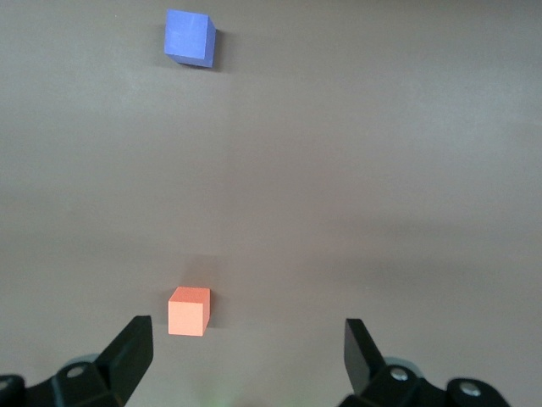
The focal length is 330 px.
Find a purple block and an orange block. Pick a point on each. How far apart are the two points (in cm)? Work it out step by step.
Purple block: at (189, 38), depth ~ 47.1 cm
Orange block: at (189, 312), depth ~ 56.0 cm
Gap across the image ~ 42.5 cm
Depth gap = 56.0 - 47.1 = 8.9 cm
Distance = sqrt(gap across the image**2 + depth gap**2) = sqrt(42.5**2 + 8.9**2) = 43.4 cm
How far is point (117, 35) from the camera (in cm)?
52.5
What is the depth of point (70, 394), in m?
0.10
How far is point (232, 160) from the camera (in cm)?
56.6
